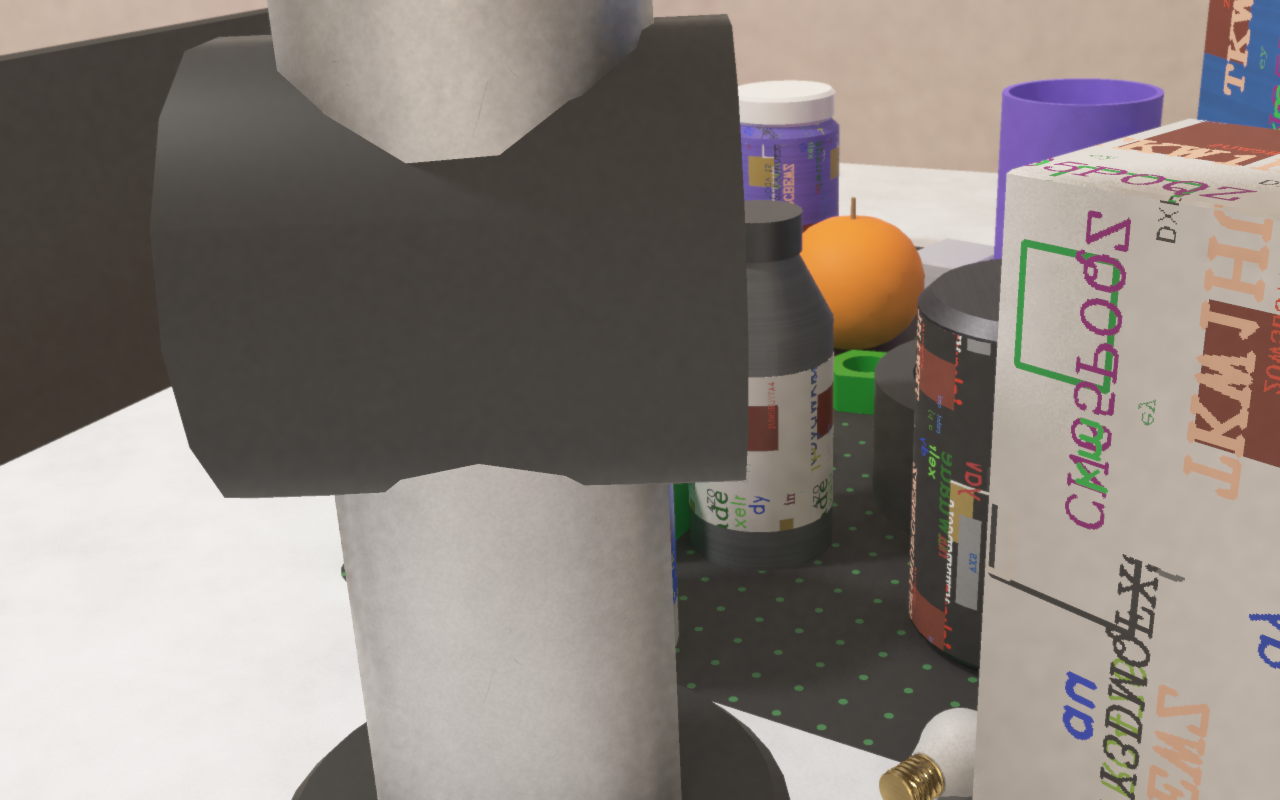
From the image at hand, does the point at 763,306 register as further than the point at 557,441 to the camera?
Yes

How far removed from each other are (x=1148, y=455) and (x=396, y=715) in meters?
0.16

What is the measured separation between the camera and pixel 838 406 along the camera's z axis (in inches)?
23.55

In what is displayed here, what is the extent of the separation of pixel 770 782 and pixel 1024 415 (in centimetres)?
10.0

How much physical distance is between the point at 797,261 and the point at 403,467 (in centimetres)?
23.3

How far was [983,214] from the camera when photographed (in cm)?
89.1

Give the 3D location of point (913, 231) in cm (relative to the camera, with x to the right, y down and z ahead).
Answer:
(17.0, -10.5, 86.2)

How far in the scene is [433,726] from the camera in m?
0.27

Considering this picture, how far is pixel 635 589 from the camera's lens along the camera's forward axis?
0.879ft

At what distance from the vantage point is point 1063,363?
28.3 cm

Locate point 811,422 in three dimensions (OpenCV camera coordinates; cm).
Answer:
(5.7, 0.7, 45.8)

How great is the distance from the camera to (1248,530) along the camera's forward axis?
261 mm

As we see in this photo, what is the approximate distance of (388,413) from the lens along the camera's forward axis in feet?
0.76

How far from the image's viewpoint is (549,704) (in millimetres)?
266

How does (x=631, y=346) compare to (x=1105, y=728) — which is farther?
(x=1105, y=728)

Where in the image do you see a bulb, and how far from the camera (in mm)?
[937,761], 346 mm

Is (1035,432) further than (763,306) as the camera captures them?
No
